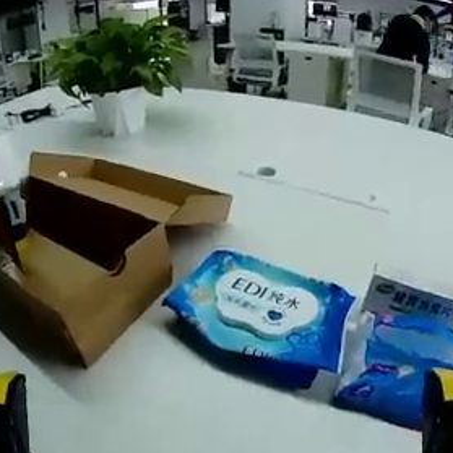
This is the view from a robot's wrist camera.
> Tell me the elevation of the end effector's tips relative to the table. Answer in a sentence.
The tips are 17.8 centimeters up.
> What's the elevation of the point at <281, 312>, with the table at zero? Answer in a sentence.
Its height is 4.0 centimeters.
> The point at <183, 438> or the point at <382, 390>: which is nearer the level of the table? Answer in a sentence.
It's the point at <183, 438>.
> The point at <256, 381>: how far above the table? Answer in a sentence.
It's 0.0 centimeters up.
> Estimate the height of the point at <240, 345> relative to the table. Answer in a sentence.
Its height is 3.3 centimeters.
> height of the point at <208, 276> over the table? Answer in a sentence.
Its height is 3.7 centimeters.
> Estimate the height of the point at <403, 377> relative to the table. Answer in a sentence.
Its height is 4.3 centimeters.
